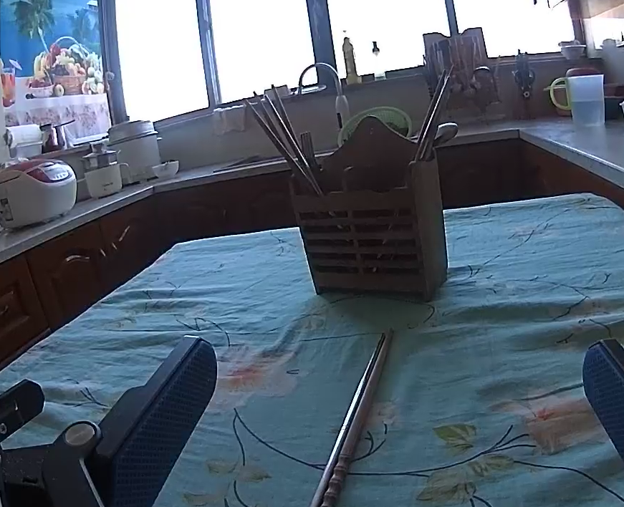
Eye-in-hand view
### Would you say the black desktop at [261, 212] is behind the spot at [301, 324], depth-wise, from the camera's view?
There isn't a black desktop in this view.

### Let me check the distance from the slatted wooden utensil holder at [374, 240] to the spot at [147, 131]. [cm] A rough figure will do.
172 cm

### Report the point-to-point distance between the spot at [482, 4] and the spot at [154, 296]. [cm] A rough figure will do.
185 cm

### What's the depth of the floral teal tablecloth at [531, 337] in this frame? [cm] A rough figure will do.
29 cm

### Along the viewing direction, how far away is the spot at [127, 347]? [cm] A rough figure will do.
42 cm

